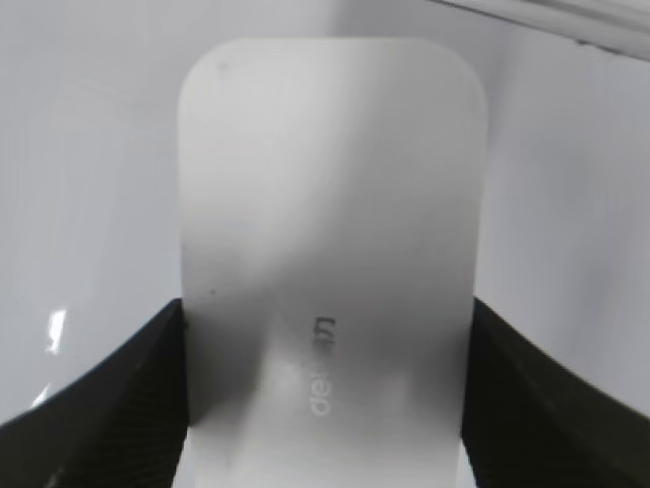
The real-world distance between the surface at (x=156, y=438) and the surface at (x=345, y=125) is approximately 0.067m.
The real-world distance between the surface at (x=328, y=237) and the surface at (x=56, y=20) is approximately 0.232m.
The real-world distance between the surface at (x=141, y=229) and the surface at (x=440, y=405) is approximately 0.193m.
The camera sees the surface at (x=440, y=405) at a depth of 0.106m.
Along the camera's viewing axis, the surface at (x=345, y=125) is 0.095m out.
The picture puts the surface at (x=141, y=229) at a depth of 0.254m.
